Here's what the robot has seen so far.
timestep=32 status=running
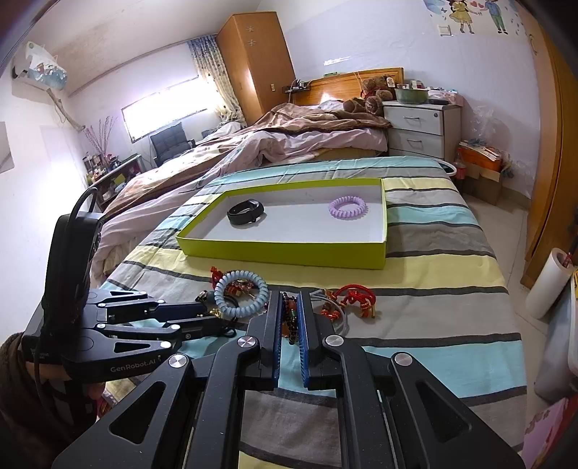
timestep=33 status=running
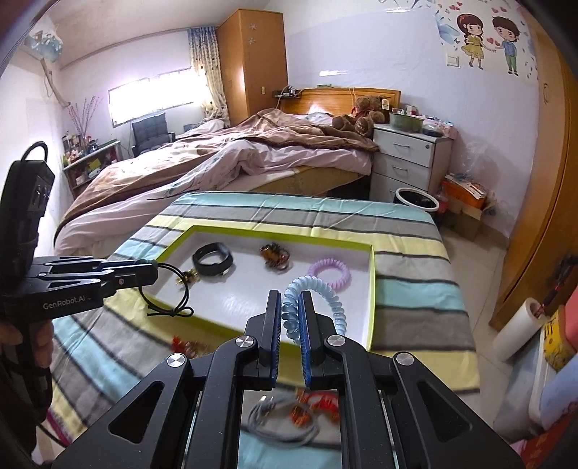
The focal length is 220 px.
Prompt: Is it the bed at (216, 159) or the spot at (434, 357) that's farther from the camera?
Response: the bed at (216, 159)

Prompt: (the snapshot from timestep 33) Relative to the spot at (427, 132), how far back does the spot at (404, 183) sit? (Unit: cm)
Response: 20.4 cm

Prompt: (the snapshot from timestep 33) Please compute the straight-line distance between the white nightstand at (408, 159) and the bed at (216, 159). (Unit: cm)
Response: 98.2 cm

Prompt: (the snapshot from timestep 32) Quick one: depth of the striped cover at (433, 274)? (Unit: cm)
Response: 18.0 cm

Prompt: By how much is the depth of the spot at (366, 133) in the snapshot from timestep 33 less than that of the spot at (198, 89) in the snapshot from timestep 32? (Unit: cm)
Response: 118.3 cm

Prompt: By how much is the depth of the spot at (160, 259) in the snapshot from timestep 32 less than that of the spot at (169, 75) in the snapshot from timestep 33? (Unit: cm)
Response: 163.0 cm

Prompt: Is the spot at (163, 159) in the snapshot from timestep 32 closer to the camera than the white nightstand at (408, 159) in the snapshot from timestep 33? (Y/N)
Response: N

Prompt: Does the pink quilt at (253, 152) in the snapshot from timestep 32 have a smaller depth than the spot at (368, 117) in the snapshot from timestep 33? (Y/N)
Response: Y

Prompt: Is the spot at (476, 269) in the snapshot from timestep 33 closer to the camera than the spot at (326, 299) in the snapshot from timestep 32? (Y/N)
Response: N

